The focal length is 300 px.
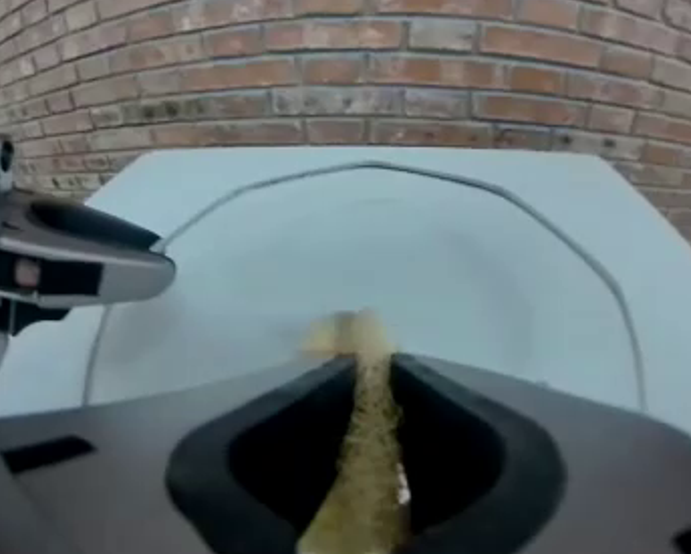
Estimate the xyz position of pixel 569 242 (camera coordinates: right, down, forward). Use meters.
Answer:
(0.226, -0.025, 0.263)

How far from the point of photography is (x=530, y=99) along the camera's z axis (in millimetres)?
420

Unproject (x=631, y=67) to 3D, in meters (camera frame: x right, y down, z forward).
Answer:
(0.528, -0.356, 0.327)

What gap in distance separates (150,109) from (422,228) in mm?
621

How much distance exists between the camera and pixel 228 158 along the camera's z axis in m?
0.429

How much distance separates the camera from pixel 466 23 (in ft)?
1.135

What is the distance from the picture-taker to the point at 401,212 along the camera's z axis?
0.316 meters

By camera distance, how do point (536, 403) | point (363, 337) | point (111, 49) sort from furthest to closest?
point (111, 49) → point (363, 337) → point (536, 403)

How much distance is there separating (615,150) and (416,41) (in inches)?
18.97

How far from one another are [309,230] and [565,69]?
51.9 cm

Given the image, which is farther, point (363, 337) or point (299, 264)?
point (299, 264)

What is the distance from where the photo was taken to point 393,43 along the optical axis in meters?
0.390

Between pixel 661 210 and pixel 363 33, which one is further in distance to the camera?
pixel 661 210

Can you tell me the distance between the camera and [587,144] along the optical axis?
46.0cm

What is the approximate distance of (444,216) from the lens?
30.6cm

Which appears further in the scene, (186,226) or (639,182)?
(639,182)

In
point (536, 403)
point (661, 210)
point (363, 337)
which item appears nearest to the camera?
point (536, 403)

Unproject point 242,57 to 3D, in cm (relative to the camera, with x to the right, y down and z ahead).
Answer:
(-19.3, -37.4, 43.5)

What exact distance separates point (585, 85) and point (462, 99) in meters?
0.242

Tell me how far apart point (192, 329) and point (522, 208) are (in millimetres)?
351

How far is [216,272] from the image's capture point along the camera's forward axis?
281mm

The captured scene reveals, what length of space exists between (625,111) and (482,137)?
313 millimetres

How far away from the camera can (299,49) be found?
41.7 cm
